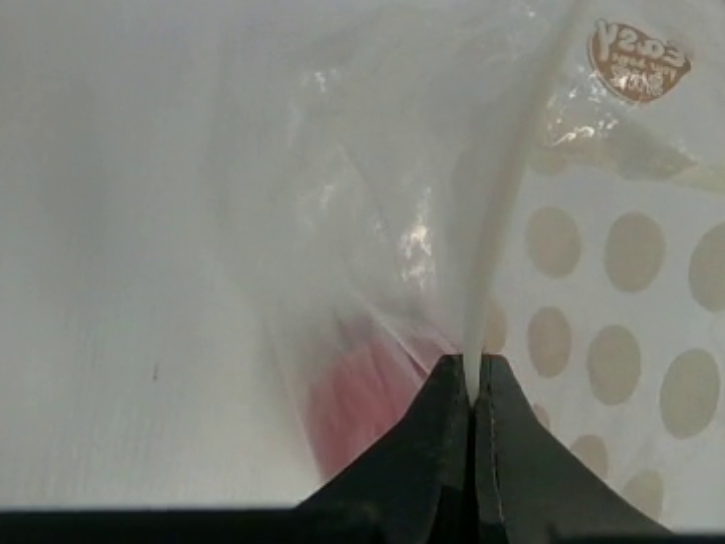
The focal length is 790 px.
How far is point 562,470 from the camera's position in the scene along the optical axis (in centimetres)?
8.8

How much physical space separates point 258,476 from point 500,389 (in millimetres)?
261

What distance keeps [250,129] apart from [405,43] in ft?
0.287

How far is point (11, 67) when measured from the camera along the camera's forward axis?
337 millimetres

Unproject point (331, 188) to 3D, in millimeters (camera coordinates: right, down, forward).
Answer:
(-14, -39, 371)

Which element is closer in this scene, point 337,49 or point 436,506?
point 436,506

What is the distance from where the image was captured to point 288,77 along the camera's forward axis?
36.8cm

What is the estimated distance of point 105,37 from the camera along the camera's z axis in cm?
34.7

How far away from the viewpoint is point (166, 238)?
1.156 feet

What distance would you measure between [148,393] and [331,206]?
0.376 ft

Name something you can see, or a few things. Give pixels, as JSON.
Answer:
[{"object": "zip-top bag", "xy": [719, 194]}]

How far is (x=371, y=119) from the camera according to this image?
1.227ft

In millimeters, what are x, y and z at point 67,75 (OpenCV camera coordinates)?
(-121, -81, 343)

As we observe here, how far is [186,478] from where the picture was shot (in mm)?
353

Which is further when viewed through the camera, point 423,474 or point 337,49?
point 337,49

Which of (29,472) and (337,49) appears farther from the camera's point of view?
(337,49)

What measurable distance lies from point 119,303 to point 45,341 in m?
0.032

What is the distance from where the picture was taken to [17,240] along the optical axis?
336 millimetres
